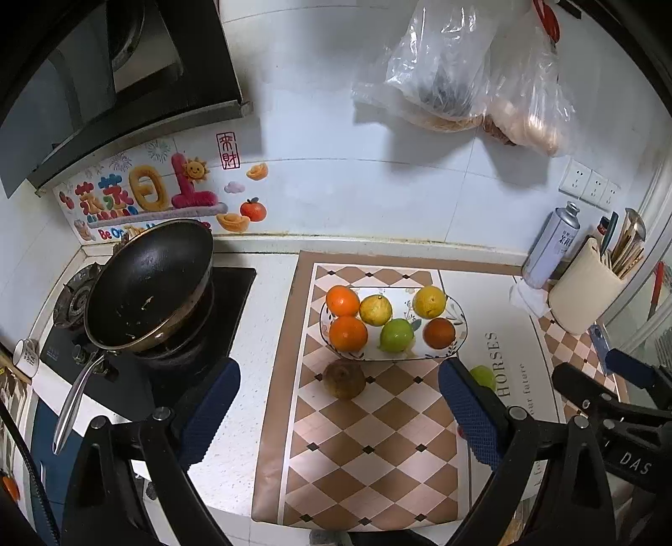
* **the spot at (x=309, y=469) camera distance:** 30.2 centimetres
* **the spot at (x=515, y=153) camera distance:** 36.8 centimetres
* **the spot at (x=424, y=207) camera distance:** 50.0 centimetres
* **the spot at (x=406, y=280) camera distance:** 54.4 centimetres
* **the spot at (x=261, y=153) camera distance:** 42.5 centimetres
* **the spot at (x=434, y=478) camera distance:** 28.4 centimetres
